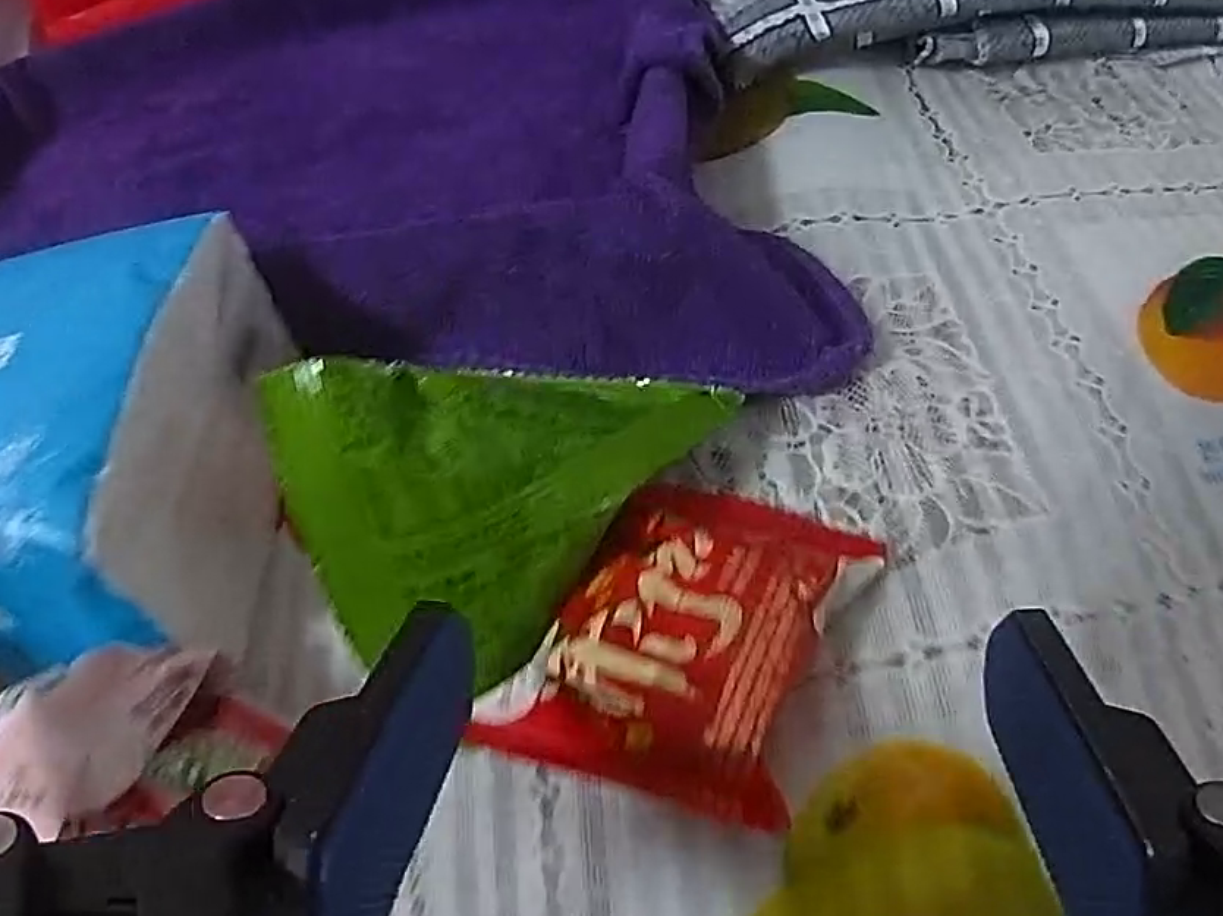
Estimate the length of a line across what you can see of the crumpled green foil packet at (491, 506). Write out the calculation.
Physical span: about 5.4 cm
Edges: (477, 695), (501, 374)
Apparent span = sqrt((501 - 477)^2 + (695 - 374)^2) = 322 px
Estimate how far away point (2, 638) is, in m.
0.143
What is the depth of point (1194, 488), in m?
0.171
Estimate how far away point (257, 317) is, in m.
0.186
